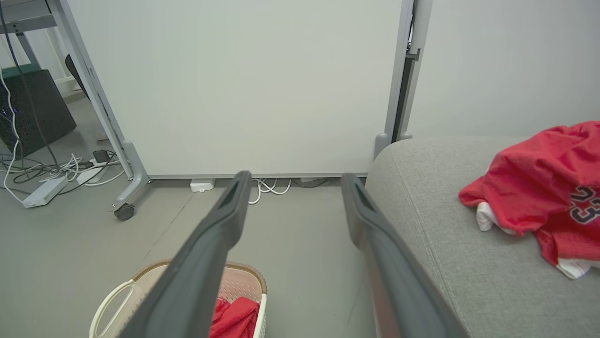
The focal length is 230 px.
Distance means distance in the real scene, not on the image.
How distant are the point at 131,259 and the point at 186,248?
32.24 inches

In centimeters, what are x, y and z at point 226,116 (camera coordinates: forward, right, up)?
(78.5, -24.8, 17.4)

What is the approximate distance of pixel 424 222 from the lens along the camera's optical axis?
30.6 centimetres

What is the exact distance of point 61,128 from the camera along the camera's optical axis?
1685mm

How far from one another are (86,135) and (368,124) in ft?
6.652

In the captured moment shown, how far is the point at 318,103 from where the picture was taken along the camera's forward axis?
738 mm

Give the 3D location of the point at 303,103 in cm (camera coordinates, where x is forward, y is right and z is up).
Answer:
(74.2, 1.6, 20.7)

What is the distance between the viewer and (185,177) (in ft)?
3.071

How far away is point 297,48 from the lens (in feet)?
2.152

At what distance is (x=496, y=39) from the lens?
0.597m

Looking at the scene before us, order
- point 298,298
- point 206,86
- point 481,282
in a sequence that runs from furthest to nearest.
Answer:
point 206,86, point 298,298, point 481,282

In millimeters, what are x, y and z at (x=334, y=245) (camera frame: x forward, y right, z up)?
(692, 110, -238)

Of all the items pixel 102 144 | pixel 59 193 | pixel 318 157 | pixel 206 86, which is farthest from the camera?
pixel 102 144

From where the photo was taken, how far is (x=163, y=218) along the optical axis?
2.723 feet

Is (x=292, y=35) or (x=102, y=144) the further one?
(x=102, y=144)

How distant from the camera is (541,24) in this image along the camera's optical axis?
22.10 inches

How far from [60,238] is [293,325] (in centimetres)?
88.1

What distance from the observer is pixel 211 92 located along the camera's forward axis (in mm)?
744

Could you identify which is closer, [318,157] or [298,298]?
[298,298]

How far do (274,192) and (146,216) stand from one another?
486 millimetres

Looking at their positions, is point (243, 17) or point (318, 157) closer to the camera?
point (243, 17)

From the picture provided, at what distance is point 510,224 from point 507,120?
70.1cm

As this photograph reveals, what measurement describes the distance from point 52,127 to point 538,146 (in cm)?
251.3
